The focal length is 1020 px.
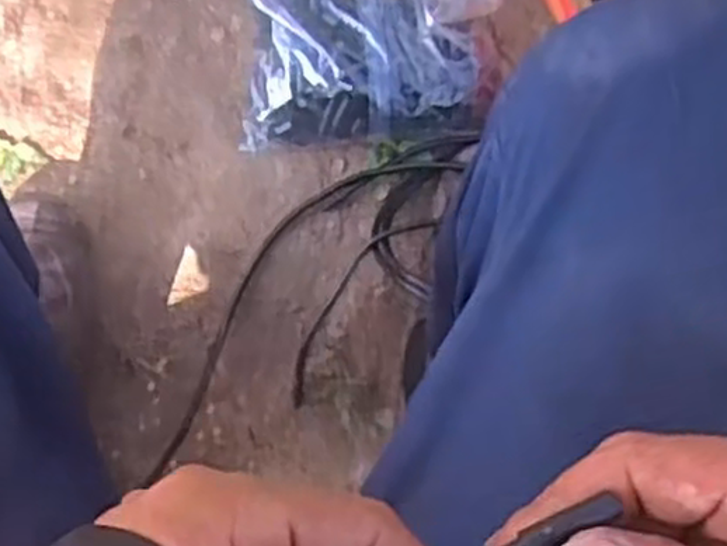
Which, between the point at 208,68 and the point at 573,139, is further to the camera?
the point at 208,68

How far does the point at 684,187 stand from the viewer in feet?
1.048

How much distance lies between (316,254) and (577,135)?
0.492 m

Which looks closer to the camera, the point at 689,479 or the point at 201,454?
the point at 689,479

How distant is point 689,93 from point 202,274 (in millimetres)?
535

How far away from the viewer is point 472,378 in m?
0.359

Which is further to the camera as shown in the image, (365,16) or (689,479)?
(365,16)

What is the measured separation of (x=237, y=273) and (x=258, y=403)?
10.4 cm

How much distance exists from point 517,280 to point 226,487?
5.87 inches

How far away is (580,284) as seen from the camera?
0.332 metres

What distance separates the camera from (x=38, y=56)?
788 millimetres

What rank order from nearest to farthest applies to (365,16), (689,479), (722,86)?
(689,479), (722,86), (365,16)

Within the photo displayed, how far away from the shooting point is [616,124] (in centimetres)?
32.2

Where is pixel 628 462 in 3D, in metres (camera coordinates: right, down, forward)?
(0.063, 0.045, 0.245)

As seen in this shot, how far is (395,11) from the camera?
0.769 metres

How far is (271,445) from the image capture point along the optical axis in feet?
2.536

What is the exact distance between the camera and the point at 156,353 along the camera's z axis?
783 millimetres

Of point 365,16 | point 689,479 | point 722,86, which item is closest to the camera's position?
point 689,479

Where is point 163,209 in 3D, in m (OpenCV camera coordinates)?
(-0.158, -0.050, 0.799)

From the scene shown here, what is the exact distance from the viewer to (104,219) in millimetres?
789

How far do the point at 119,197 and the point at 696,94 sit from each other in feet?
1.832

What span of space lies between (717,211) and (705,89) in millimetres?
38

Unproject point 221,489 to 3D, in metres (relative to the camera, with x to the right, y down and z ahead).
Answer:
(-0.032, 0.049, 0.228)
